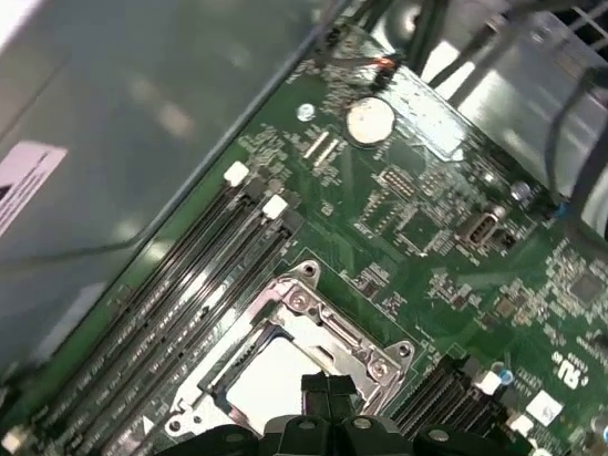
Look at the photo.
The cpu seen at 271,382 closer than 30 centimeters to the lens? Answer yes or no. yes
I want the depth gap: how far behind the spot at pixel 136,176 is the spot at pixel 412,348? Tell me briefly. About 5.9 centimeters.
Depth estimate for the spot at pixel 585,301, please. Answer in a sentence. I'd say 19.8 centimeters.
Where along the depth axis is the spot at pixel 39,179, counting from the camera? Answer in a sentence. The spot at pixel 39,179 sits about 9.3 centimeters away.
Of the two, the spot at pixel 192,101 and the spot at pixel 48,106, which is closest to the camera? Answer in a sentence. The spot at pixel 48,106 is in front.
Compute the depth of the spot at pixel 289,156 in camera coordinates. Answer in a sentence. It's roughly 19.5 centimeters from the lens.
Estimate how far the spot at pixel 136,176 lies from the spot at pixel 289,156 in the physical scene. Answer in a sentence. My estimate is 7.5 centimeters.
